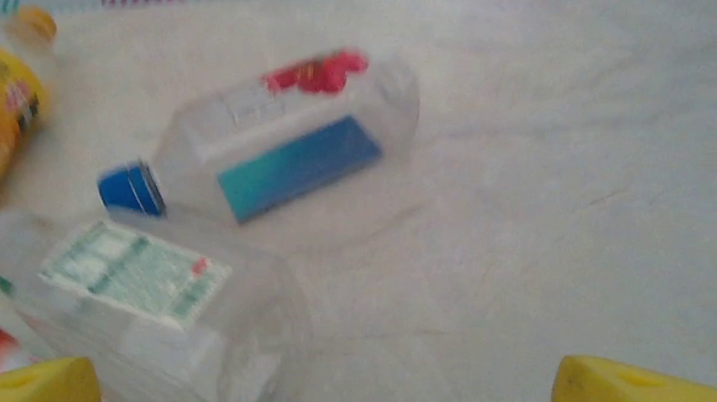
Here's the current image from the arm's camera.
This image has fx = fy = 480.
First claim: the green-white labelled bottle at <140, 310> is not nearer the camera than the blue-labelled bottle at <287, 145>. Second claim: the blue-labelled bottle at <287, 145> is not nearer the camera than the green-white labelled bottle at <140, 310>. Which is accurate, the first claim or the second claim?
[A] the first claim
[B] the second claim
B
Which side edge, right or left, would the green-white labelled bottle at <140, 310> leave the frame through if it took the longest horizontal path out?
[A] right
[B] left
A
After a horizontal mirror of the image, is the blue-labelled bottle at <287, 145> found to the left or right of the green-white labelled bottle at <140, 310>?
[A] right
[B] left
B
If the blue-labelled bottle at <287, 145> and the green-white labelled bottle at <140, 310> swapped places, would the blue-labelled bottle at <287, 145> end up farther from the camera than it is now?
[A] no
[B] yes
A
